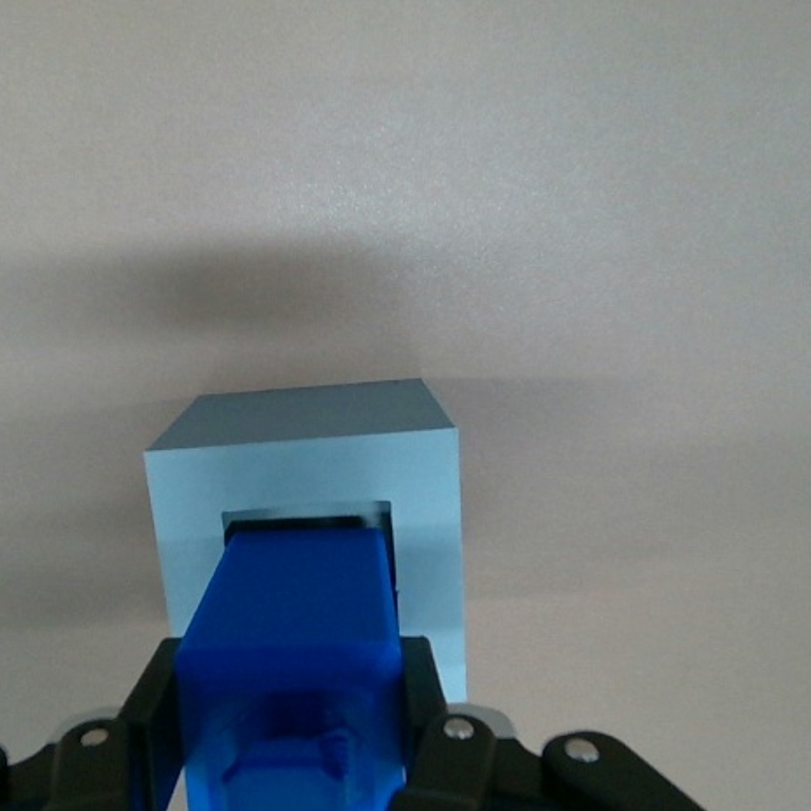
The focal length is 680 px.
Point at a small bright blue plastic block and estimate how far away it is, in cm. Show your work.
Position in the image: (289, 652)
Edges: (180, 689), (400, 682)
Apparent size = sqrt((400 - 180)^2 + (689 - 682)^2) = 220 px
Physical size ≈ 4.3 cm
Depth = focal length * physical size / apparent size = 680 * 4.3 / 220 = 13.3 cm
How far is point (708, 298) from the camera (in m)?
0.266
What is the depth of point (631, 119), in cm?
25.2
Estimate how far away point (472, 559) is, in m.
0.288
